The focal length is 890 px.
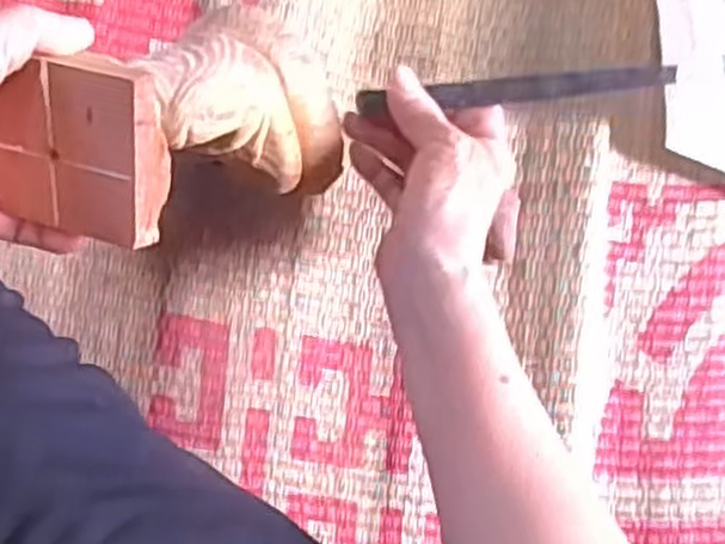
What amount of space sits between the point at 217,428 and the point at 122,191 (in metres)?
0.21

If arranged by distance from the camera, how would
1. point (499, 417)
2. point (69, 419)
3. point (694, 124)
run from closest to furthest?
1. point (69, 419)
2. point (499, 417)
3. point (694, 124)

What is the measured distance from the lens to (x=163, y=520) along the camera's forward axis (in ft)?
1.06

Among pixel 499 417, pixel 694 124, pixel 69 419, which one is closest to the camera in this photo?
pixel 69 419

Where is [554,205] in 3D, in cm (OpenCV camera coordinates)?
(11.6, -3.8, 55.9)

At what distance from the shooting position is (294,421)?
0.53 metres

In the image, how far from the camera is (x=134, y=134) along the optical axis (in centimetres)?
34.3

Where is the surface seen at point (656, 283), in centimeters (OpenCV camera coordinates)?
(18.4, 1.0, 57.3)

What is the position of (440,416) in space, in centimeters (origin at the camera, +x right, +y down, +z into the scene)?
(3.5, 6.7, 40.3)

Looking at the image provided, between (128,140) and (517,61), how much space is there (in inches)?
12.13

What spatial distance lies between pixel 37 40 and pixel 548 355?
33.8 cm

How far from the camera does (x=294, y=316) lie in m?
0.54

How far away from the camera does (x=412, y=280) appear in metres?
0.43

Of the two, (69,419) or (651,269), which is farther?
(651,269)

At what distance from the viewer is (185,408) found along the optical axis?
0.52 m

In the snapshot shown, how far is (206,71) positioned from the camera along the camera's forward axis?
1.385 feet

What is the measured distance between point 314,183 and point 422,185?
76mm

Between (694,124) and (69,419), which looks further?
(694,124)

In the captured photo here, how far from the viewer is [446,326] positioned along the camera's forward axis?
1.356ft

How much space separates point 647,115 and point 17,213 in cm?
38.7

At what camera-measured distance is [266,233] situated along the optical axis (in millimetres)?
541

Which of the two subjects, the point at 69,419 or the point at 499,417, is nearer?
the point at 69,419

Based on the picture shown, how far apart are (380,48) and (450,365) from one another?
244 mm
